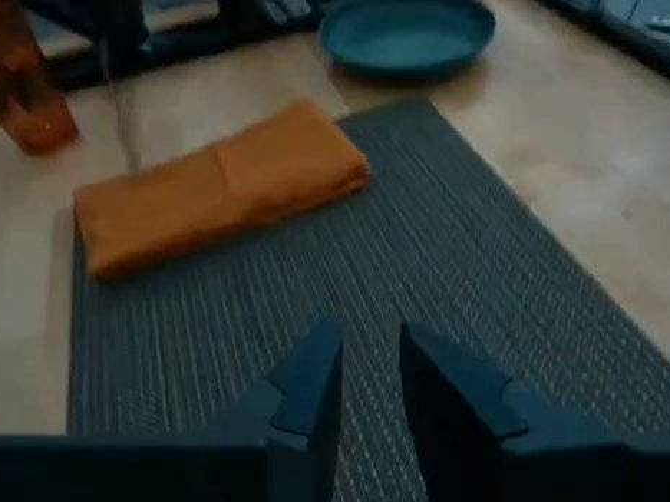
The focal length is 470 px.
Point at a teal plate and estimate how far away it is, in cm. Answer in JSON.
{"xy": [388, 38], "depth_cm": 59.6}
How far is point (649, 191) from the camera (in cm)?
38.2
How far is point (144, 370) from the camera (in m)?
0.32
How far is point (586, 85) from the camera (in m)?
0.50
